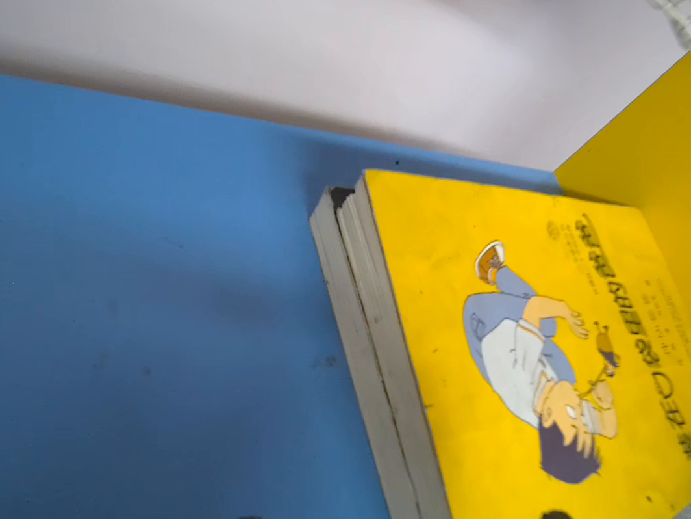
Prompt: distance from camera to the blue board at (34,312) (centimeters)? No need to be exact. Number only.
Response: 13

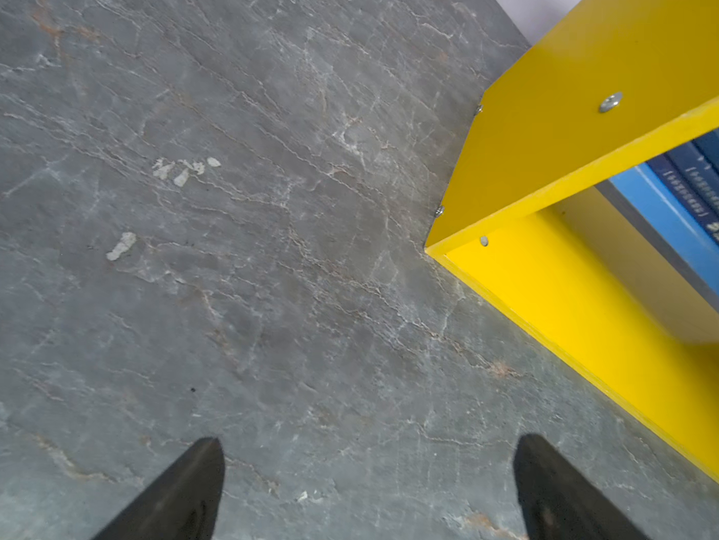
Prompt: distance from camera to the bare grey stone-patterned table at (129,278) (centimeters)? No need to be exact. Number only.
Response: 18

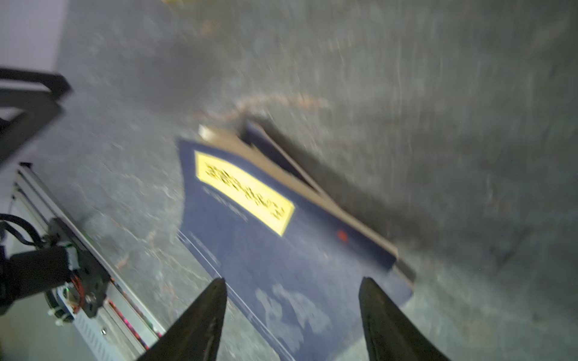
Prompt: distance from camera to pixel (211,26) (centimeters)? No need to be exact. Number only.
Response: 25

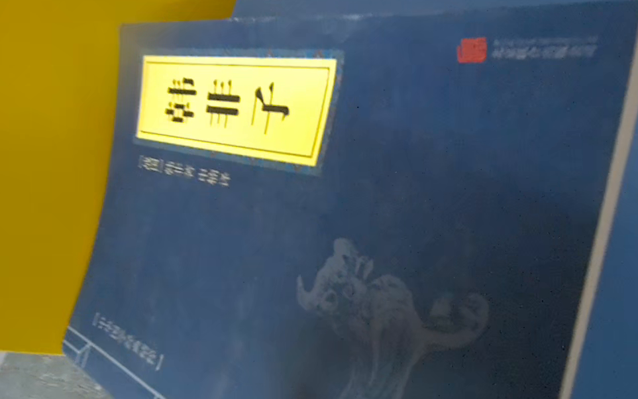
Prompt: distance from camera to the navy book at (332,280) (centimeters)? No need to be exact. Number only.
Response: 12

